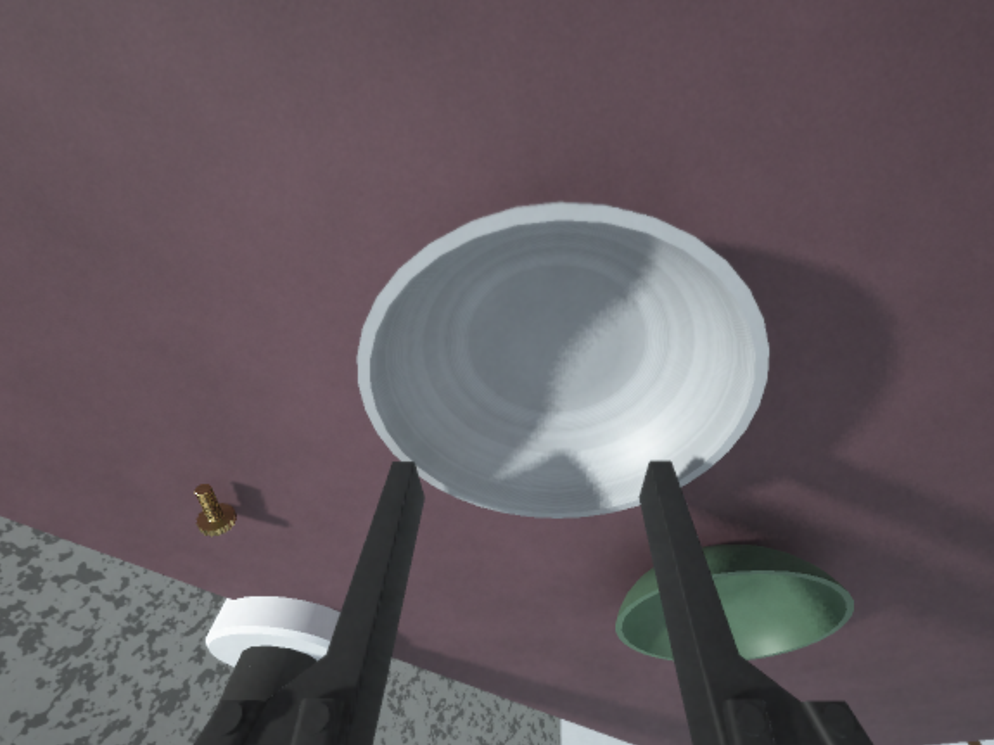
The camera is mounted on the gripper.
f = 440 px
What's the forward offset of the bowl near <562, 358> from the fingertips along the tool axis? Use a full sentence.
To be level with the bowl near <562, 358>, the gripper must still advance 32 millimeters.
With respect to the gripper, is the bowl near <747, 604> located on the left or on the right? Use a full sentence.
Aligning the TCP with the bowl near <747, 604> requires a shift to the right.
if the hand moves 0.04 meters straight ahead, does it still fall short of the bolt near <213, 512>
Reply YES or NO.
NO
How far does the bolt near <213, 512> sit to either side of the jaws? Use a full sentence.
Compared with the fingertips, the bolt near <213, 512> sits off to the side by 136 millimeters to the left.
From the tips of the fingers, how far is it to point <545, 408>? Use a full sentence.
The gap between the jaw tips and point <545, 408> is about 32 millimeters.
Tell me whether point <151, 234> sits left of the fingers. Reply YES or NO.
YES
